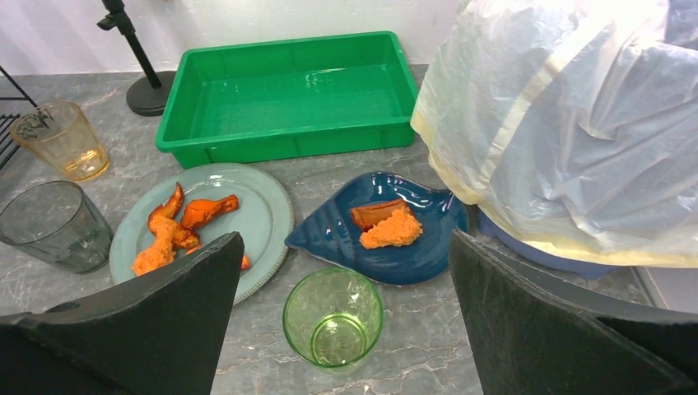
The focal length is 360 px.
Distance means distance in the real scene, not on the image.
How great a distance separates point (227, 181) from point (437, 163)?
0.925ft

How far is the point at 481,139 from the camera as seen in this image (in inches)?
11.47

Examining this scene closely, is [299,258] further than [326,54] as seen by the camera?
No

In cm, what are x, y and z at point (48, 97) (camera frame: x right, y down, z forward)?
(-55.1, -18.5, 64.9)

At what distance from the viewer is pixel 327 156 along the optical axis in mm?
528

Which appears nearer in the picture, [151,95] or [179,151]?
[179,151]

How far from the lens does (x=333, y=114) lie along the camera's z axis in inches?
23.06

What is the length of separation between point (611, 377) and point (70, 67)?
2.985 feet

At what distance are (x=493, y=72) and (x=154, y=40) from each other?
64.5 cm

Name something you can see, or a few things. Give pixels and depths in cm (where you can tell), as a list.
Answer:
- green glass cup [333, 316]
- blue leaf-shaped plate [329, 239]: 42.5 cm

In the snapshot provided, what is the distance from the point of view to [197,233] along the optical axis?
0.442m

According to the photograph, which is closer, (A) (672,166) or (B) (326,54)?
(A) (672,166)

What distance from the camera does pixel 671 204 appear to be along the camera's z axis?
24.1cm

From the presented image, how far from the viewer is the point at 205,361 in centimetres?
11.1

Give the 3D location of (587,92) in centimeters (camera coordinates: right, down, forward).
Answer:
(14.3, -6.3, 21.0)

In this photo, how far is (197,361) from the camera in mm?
106

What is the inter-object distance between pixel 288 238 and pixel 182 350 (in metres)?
0.313

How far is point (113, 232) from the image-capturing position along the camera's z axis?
0.441m
